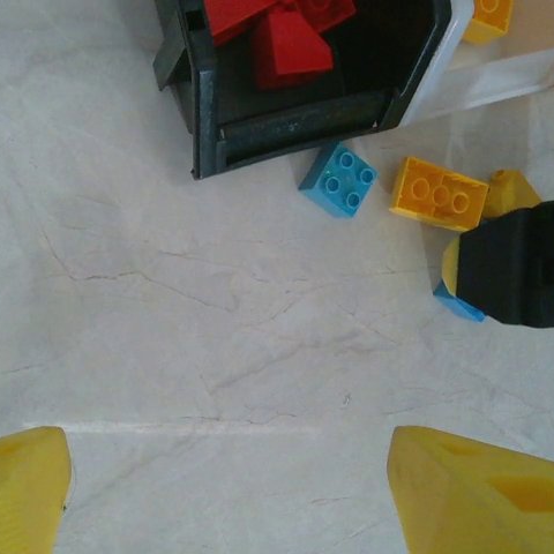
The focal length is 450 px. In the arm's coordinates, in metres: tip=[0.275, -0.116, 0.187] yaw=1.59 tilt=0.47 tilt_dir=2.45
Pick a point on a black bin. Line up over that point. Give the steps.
Black bin: pixel (313, 115)
Where the gripper would land: (130, 313)
Gap right in the picture ≈ 0.086 m
Gap up in the picture ≈ 0.101 m
Picture right, in the arm's axes = (cos(yaw), sin(yaw)) = (cos(1.59), sin(1.59)) = (-0.019, 1.000)
Picture up, in the arm's axes = (-sin(yaw), cos(yaw)) = (-1.000, -0.019)
Move = gap right × picture right + gap up × picture up = 0.086 × (-0.019, 1.000) + 0.101 × (-1.000, -0.019) = (-0.103, 0.084) m
New position = tip + move = (0.275, -0.116) + (-0.103, 0.084) = (0.172, -0.032) m
Distance to move = √((-0.103)² + 0.084²) = 0.133 m
Lined up before the move (within 0.02 m)? 0.133 ≥ 0.02, so no
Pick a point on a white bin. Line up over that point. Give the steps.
White bin: pixel (509, 79)
Where the gripper would land: (130, 313)
Gap right in the picture ≈ 0.213 m
Gap up in the picture ≈ 0.132 m
Picture right, in the arm's axes = (cos(yaw), sin(yaw)) = (cos(1.59), sin(1.59)) = (-0.019, 1.000)
Picture up, in the arm's axes = (-sin(yaw), cos(yaw)) = (-1.000, -0.019)
Move = gap right × picture right + gap up × picture up = 0.213 × (-0.019, 1.000) + 0.132 × (-1.000, -0.019) = (-0.136, 0.210) m
New position = tip + move = (0.275, -0.116) + (-0.136, 0.210) = (0.139, 0.094) m
Distance to move = √((-0.136)² + 0.210²) = 0.250 m
Lined up before the move (within 0.02 m)? 0.250 ≥ 0.02, so no
